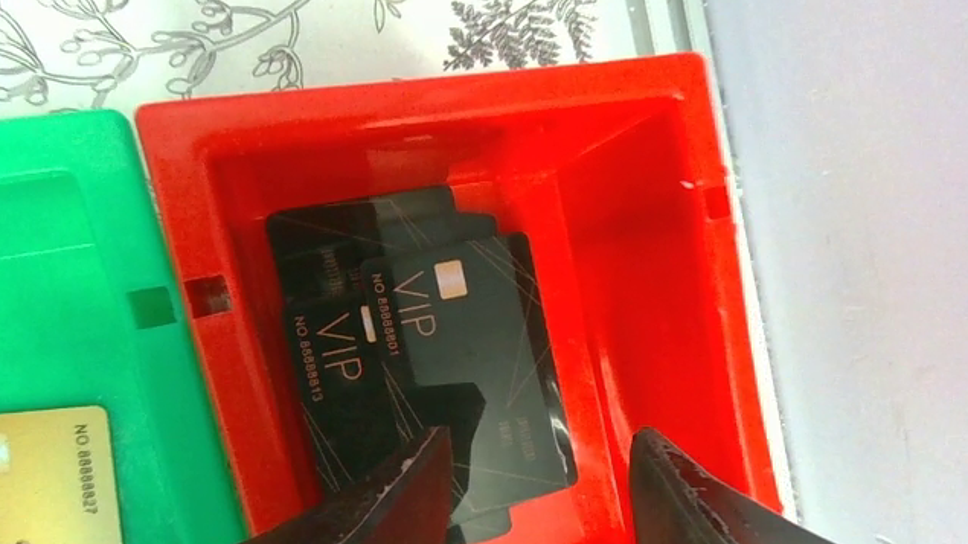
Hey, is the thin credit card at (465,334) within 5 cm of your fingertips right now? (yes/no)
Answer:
No.
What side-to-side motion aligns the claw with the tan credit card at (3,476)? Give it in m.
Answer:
0.14 m to the left.
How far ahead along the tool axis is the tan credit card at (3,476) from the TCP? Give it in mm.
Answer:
About 5 mm.
